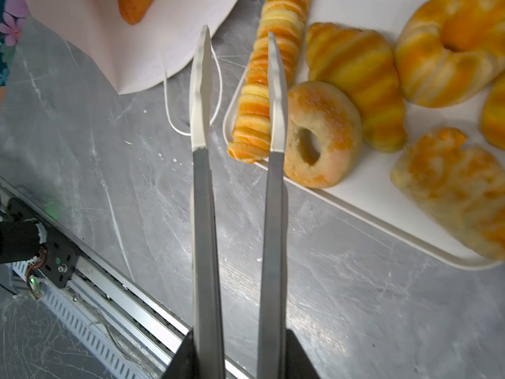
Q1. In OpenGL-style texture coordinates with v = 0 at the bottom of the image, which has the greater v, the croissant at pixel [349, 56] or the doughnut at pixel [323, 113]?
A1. the croissant

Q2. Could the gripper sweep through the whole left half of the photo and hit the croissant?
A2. no

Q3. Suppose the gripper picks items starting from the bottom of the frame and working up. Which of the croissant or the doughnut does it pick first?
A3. the doughnut

